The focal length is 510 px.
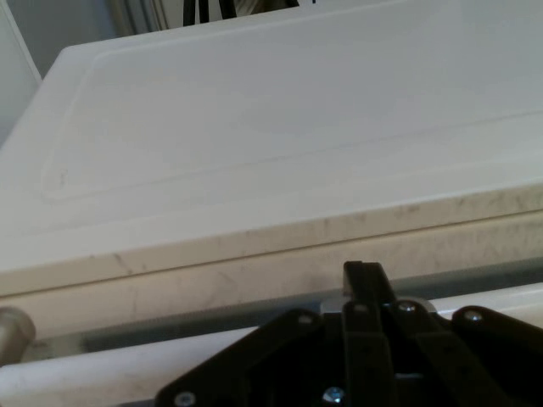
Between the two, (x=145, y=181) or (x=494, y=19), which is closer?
(x=145, y=181)

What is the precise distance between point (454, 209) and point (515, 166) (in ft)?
0.123

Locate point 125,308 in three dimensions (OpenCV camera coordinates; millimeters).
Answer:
(-72, 51, 252)

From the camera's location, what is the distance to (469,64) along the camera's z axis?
1.111 feet

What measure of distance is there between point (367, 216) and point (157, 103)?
0.190 m

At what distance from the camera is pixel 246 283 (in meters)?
0.250

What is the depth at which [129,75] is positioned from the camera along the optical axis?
0.408 metres

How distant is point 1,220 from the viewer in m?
0.264

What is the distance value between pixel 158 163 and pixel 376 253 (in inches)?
5.15

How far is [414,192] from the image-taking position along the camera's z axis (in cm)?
23.5

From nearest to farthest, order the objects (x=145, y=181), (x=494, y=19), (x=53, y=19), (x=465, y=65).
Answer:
(x=145, y=181), (x=465, y=65), (x=494, y=19), (x=53, y=19)

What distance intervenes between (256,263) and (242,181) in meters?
0.045

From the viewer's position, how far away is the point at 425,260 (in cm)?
25.0

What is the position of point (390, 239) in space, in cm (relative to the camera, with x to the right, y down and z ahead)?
(5.6, 1.7, 24.2)

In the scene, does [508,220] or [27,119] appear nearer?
[508,220]

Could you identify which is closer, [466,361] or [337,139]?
[466,361]

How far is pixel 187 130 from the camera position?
31.9cm

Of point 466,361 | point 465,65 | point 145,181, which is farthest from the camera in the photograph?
point 465,65

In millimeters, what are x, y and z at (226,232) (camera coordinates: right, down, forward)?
(-20, 14, 232)

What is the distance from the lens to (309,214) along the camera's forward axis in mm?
233

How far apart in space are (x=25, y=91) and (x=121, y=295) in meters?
0.589

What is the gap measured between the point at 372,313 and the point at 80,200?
0.615 feet

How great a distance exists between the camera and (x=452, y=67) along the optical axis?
34.0cm
